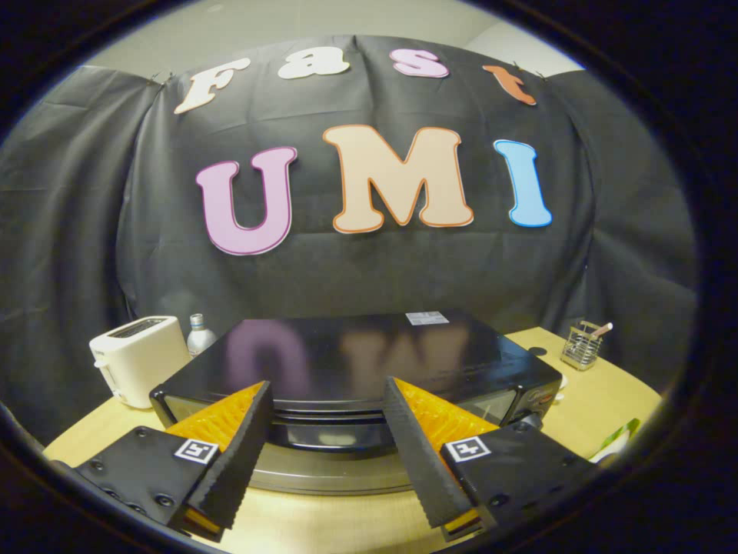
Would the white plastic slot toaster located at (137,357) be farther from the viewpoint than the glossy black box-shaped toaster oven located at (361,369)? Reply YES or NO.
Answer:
YES
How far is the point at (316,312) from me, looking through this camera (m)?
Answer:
0.603 m
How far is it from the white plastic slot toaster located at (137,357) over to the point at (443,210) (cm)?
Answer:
73.8 cm
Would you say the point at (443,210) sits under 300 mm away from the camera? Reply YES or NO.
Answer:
NO
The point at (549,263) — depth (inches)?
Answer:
24.7 in
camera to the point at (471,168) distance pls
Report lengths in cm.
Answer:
57.2 cm
